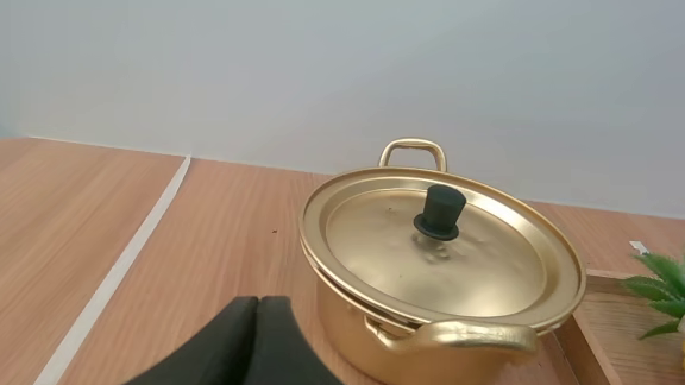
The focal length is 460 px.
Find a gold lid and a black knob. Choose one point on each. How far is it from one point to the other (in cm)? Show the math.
Gold lid: at (511, 270), depth ~ 27.0 cm
Black knob: at (445, 202), depth ~ 27.1 cm
Gap across the image ~ 5.6 cm
Depth gap = 27.1 - 27.0 = 0.1 cm
Straight-line distance = sqrt(gap across the image**2 + depth gap**2) = sqrt(5.6**2 + 0.1**2) = 5.6 cm
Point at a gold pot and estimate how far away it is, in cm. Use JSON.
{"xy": [445, 276], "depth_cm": 25.4}
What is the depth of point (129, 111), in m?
0.480
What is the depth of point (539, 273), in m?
0.273
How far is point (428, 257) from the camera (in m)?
0.264
